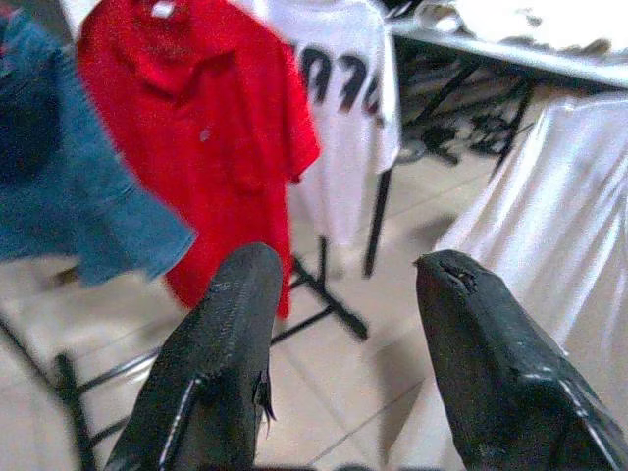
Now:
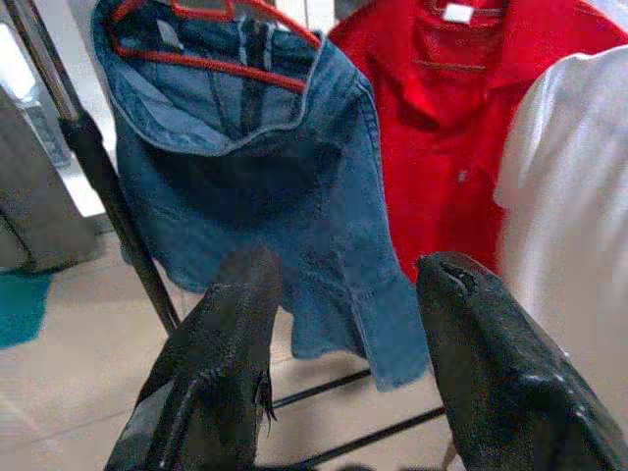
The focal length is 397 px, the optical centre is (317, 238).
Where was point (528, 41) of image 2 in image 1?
[208, 29]
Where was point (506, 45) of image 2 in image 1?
[196, 32]
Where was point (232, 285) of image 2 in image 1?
on the gripper
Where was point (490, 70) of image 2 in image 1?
[191, 49]
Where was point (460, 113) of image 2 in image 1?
[184, 84]
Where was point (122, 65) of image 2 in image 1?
out of view
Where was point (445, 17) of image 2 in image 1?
[154, 13]
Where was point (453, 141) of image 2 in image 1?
[187, 107]
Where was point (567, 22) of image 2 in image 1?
[228, 16]
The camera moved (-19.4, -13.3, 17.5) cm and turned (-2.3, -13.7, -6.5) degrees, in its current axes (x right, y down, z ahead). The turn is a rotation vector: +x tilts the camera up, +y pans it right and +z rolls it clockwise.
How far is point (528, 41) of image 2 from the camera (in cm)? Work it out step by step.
Same point in image 1: (208, 29)
Lens distortion: small
Corrected for the turn = (208, 29) rotated by (2.3, 13.7, 6.5) degrees = (329, 9)
Disparity in x = 329 − 528 = -199 px
Pixels from centre = 329 − 317 = 12 px
Depth = (focal length × move right − pixels from centre × move ahead) ÷ disparity = (397 × (-19.4) − 12 × 17.5) ÷ (-199) = (-7701.8 − 210) ÷ (-199) = -7911.8 ÷ (-199) = 39.8 cm
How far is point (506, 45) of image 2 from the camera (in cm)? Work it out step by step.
Same point in image 1: (196, 32)
Lens distortion: small
Corrected for the turn = (196, 32) rotated by (2.3, 13.7, 6.5) degrees = (317, 12)
Disparity in x = 317 − 506 = -189 px
Pixels from centre = 317 − 317 = 0 px
Depth = (focal length × move right − pixels from centre × move ahead) ÷ disparity = (397 × (-19.4) − 0 × 17.5) ÷ (-189) = (-7701.8 − 0) ÷ (-189) = -7701.8 ÷ (-189) = 40.8 cm
